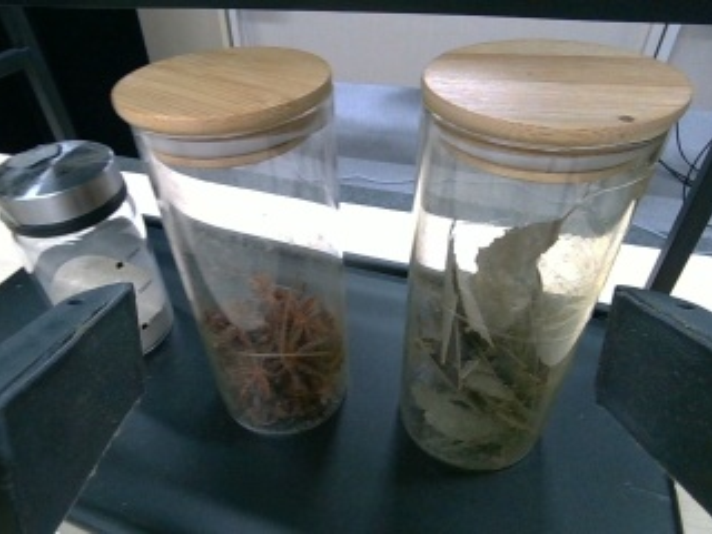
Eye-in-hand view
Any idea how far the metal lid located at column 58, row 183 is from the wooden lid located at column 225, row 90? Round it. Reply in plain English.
Just about 0.11m.
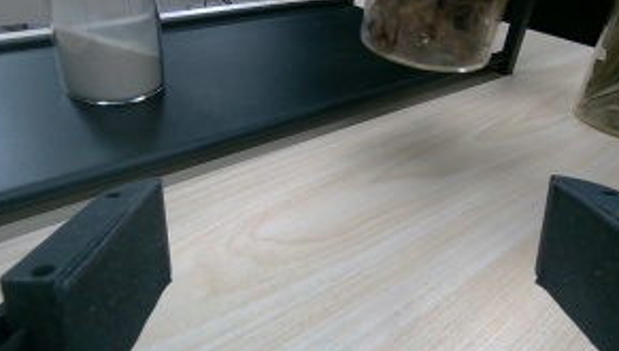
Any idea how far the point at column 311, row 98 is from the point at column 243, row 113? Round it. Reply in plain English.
Just about 0.05m.
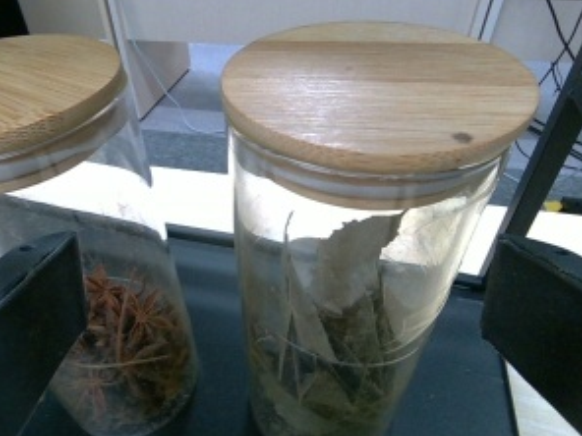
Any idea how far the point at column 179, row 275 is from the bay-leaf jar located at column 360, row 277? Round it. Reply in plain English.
Just about 0.18m.
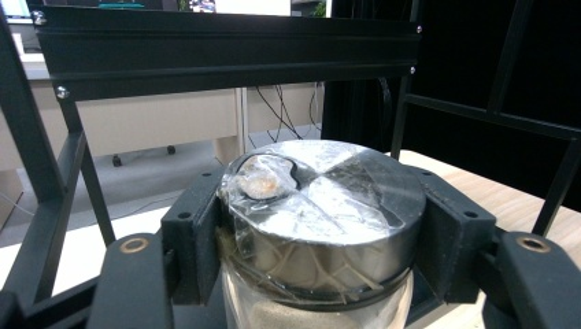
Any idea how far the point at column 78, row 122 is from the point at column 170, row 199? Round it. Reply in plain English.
Just about 1.53m.
